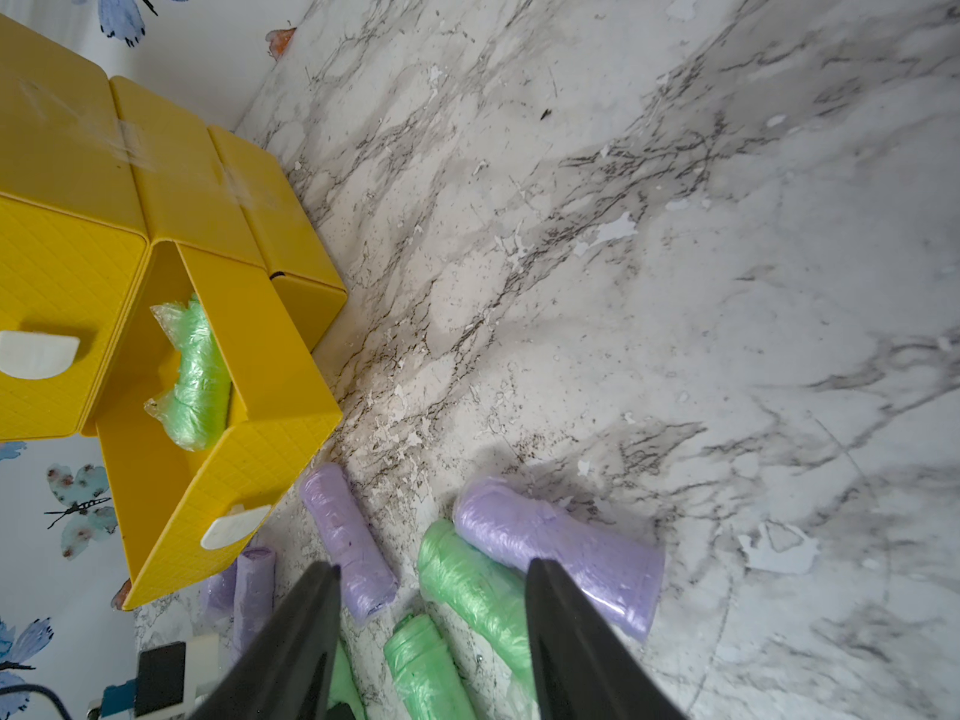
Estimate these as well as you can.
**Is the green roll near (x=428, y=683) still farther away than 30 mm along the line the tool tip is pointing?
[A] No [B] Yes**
B

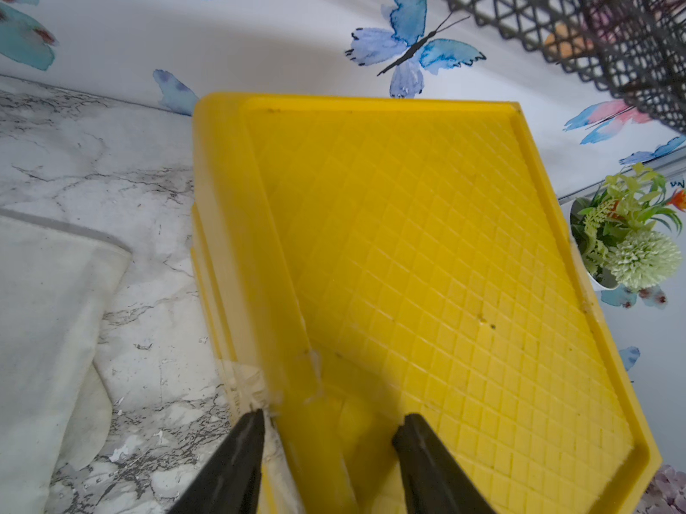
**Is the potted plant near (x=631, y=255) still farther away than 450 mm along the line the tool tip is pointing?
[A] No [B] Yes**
A

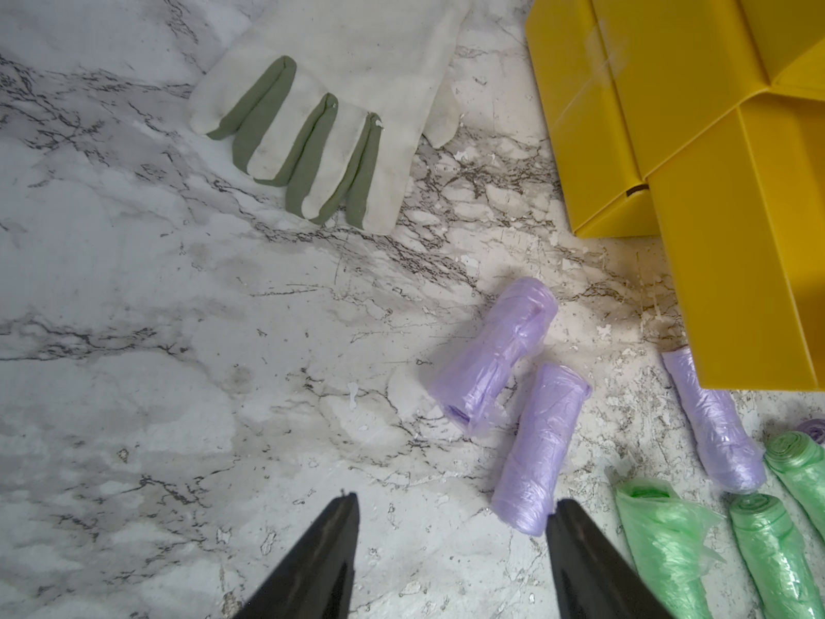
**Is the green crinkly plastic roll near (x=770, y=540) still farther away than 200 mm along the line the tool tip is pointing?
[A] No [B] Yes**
A

